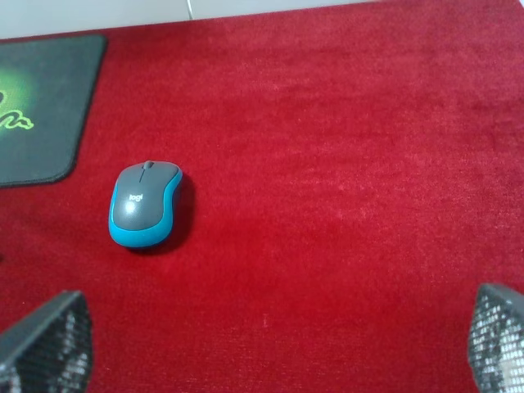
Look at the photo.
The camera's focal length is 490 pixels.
- Grasp planning: width of the mouse seen at (144, 196)?
- 0.055 metres.
- I'd like the distance from the camera to the mouse seen at (144, 196).
- 0.418 metres.
